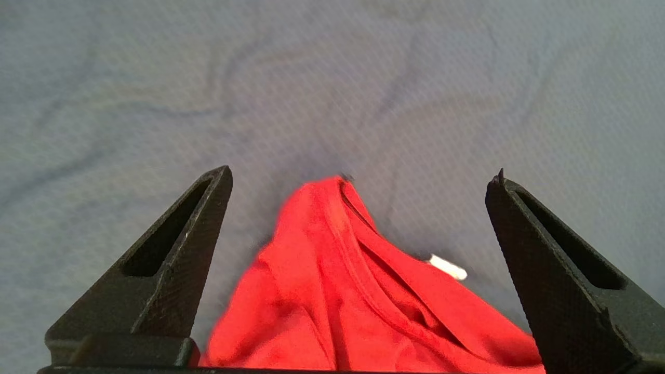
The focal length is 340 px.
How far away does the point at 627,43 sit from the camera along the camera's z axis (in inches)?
12.54

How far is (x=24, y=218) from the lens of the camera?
192mm

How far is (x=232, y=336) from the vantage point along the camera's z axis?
20.7cm

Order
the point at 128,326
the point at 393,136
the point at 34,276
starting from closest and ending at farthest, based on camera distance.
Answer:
1. the point at 128,326
2. the point at 34,276
3. the point at 393,136

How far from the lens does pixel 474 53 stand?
0.899 ft

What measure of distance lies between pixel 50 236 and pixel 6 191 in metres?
0.03

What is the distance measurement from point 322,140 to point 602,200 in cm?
25.6

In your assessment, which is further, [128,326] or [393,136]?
[393,136]

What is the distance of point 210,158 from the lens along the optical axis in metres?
0.23

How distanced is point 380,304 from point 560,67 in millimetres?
263

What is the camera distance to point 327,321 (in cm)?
22.2

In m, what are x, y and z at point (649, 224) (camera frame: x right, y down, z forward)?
(0.288, 0.029, 0.304)

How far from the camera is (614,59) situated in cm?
31.4

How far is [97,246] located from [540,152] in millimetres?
339

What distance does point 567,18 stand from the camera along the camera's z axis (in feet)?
0.99

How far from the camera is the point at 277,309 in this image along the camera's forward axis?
0.711 ft

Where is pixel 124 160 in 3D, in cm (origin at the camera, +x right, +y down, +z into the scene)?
(-13.2, -2.0, 21.0)

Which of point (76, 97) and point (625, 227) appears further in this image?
point (625, 227)

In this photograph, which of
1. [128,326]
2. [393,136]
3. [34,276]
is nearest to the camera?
[128,326]

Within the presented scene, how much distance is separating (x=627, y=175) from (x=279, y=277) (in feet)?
1.07

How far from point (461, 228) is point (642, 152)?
0.688ft

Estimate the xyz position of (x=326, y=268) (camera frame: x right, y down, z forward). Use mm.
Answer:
(-5, 51, 229)
